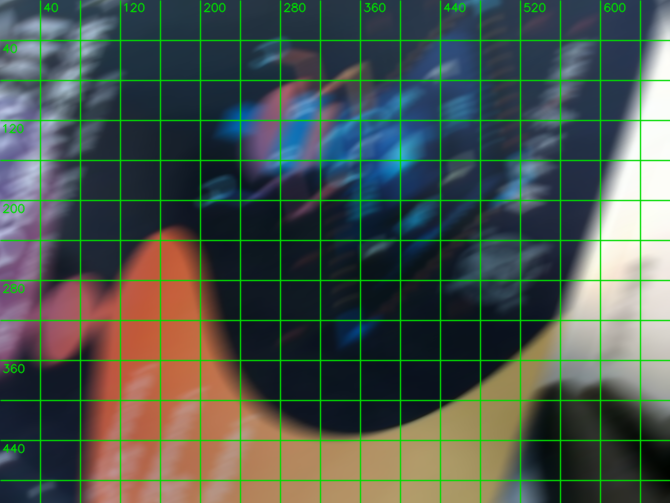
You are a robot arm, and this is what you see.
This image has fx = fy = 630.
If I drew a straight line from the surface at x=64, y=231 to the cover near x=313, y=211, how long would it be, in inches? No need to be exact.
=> About 3 inches
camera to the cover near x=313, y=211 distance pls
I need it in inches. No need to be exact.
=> About 6 inches
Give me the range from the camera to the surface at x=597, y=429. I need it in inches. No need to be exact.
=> About 4 inches
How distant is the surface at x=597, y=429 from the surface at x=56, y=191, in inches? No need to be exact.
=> About 6 inches
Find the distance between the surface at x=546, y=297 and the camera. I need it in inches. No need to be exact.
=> About 5 inches
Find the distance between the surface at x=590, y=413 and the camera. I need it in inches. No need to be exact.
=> About 4 inches
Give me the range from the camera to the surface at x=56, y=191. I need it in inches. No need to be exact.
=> About 7 inches
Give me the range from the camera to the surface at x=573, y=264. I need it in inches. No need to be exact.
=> About 5 inches
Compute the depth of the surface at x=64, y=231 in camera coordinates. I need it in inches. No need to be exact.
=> About 7 inches
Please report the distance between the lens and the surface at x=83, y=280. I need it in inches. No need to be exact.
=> About 7 inches
